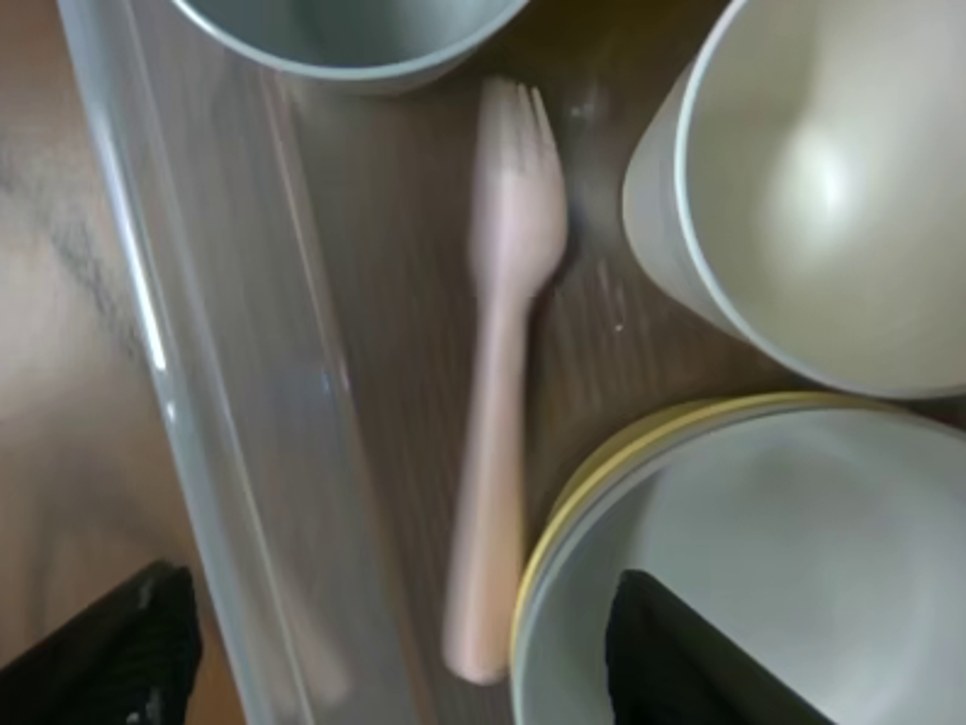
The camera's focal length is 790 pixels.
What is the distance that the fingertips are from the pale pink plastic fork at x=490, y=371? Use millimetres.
Approx. 123 mm
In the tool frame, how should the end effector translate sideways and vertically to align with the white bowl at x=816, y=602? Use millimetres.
Right by 115 mm, then down by 82 mm
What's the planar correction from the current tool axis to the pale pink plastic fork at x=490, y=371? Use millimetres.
Right by 25 mm, then down by 24 mm
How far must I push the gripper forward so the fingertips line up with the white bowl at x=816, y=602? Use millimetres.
Approx. 93 mm
